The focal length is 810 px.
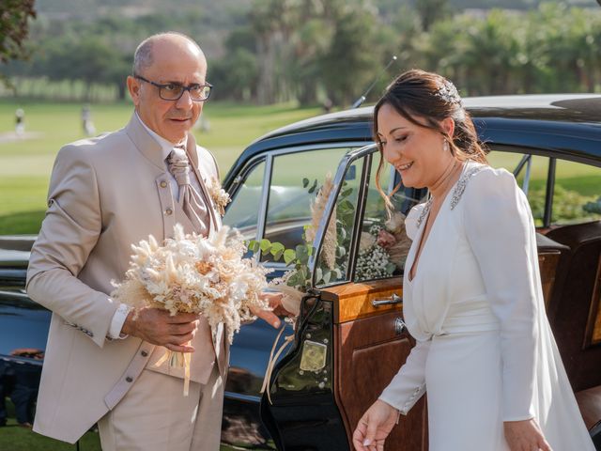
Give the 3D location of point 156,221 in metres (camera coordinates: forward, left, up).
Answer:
(2.77, 0.49, 0.01)

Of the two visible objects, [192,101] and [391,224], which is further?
[391,224]

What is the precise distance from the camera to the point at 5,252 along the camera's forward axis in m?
4.72

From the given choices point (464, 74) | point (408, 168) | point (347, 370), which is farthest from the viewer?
point (464, 74)

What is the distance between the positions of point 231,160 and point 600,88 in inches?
1810

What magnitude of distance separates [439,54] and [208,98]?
74215 mm

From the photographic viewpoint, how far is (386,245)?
10.5ft

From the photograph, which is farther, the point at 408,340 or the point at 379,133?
the point at 408,340

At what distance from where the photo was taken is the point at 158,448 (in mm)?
2803

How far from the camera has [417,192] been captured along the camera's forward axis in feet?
11.2

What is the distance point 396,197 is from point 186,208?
39.2 inches

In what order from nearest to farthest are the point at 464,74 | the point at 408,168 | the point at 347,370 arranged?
the point at 408,168 → the point at 347,370 → the point at 464,74

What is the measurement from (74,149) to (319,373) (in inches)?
44.4

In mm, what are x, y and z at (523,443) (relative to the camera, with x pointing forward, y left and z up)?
(2172, -595, -580)

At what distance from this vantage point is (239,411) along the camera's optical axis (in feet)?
10.9

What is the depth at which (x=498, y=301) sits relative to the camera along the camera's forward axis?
2164mm

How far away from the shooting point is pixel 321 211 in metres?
2.96

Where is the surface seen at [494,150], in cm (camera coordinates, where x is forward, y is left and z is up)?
(292, -70, 27)

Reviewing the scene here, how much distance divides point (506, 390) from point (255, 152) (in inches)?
82.7

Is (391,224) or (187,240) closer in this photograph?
(187,240)

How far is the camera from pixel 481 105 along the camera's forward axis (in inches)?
128

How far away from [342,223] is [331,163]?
32.6 inches

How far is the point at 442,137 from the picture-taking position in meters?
2.38
